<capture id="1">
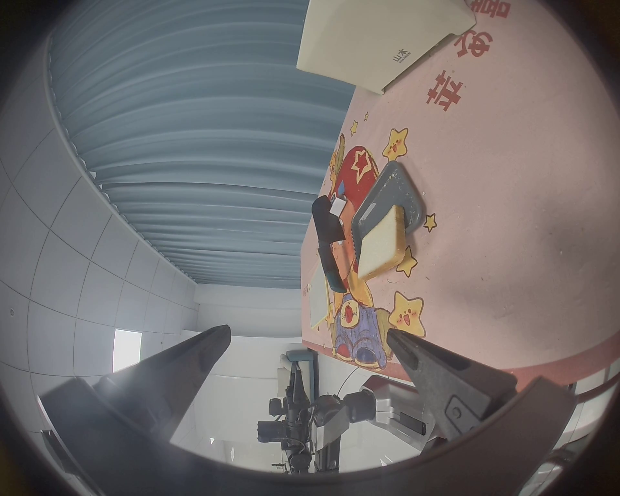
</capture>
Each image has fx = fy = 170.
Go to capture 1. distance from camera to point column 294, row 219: 1.63 meters
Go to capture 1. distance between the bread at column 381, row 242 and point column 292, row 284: 3.55 meters
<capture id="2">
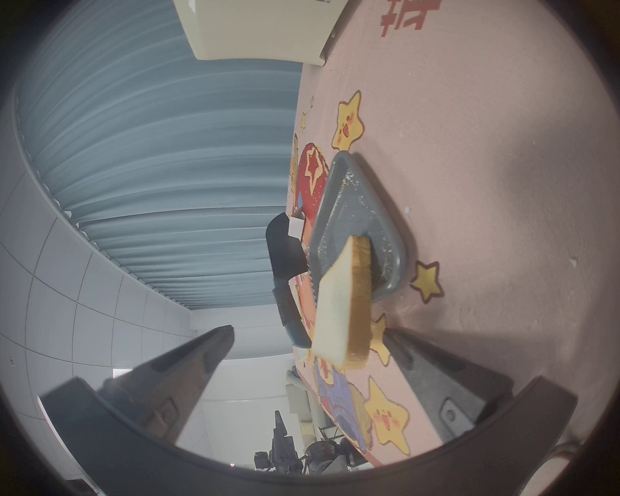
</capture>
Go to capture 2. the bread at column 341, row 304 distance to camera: 0.09 meters
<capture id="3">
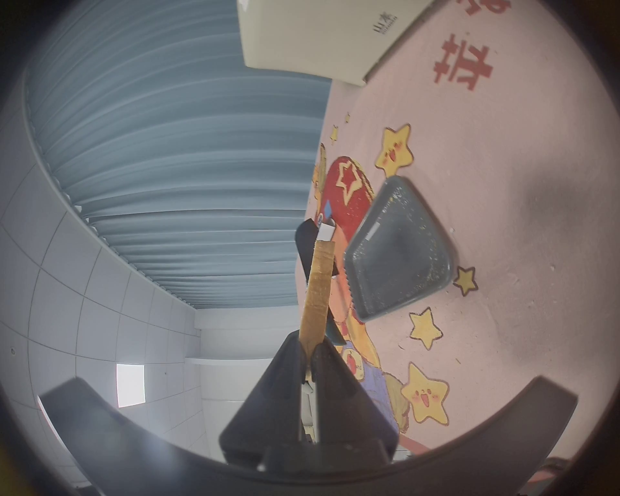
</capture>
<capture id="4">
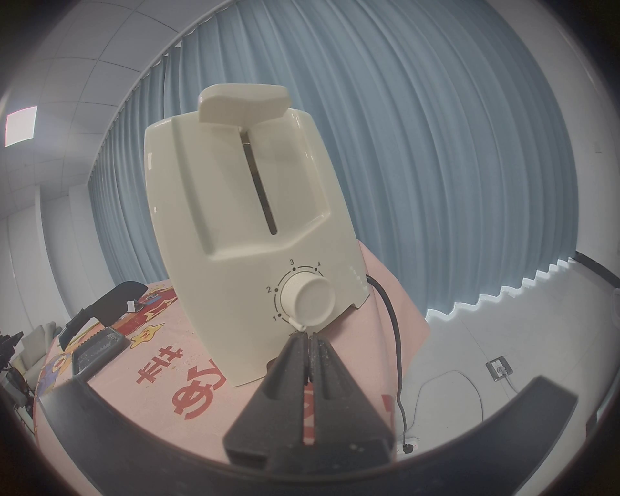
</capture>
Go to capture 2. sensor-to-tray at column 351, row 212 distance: 0.13 meters
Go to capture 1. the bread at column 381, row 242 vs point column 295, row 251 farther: point column 295, row 251
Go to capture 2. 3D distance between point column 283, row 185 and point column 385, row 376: 1.16 meters
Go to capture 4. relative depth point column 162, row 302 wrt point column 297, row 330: 0.19 meters
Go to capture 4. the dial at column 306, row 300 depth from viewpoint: 0.08 meters
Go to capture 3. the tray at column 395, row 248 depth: 0.16 meters
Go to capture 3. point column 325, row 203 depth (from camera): 0.39 meters
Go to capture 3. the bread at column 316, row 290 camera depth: 0.09 meters
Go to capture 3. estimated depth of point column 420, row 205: 0.11 meters
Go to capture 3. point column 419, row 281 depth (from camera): 0.12 meters
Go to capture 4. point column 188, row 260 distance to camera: 0.07 meters
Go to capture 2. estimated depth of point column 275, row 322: 3.68 meters
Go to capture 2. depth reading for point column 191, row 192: 0.97 meters
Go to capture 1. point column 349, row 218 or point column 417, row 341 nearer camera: point column 417, row 341
